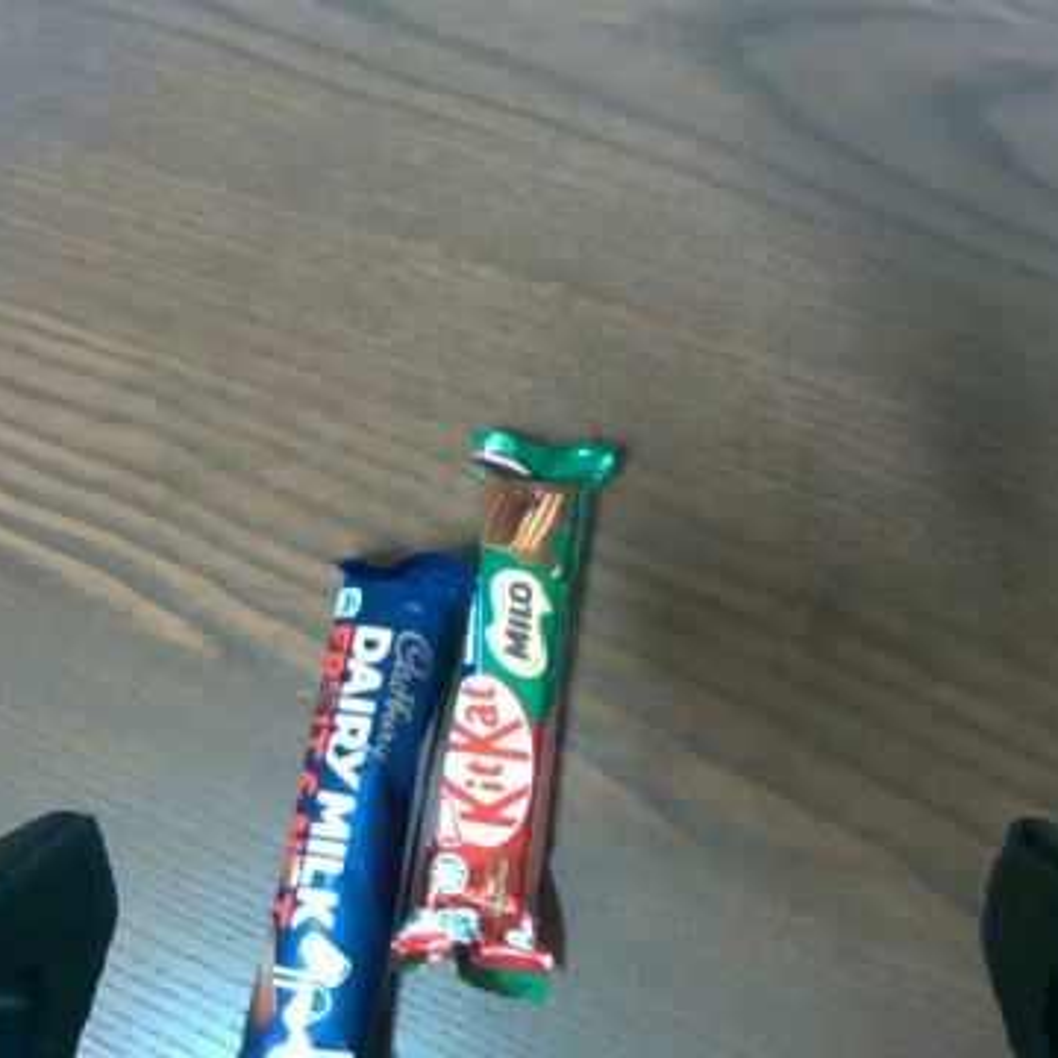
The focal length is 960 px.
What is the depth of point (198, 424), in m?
0.291
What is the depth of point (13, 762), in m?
0.261
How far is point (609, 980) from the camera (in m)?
0.236
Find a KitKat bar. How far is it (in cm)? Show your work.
Location: (468, 921)
Opposite edges: (469, 978), (556, 444)
Size in pixels = √((556 - 469)² + (978 - 444)²) = 541 px
Actual size ≈ 13.7 cm
Depth = focal length × actual size / size in pixels = 960 × 13.7 / 541 = 24.3 cm
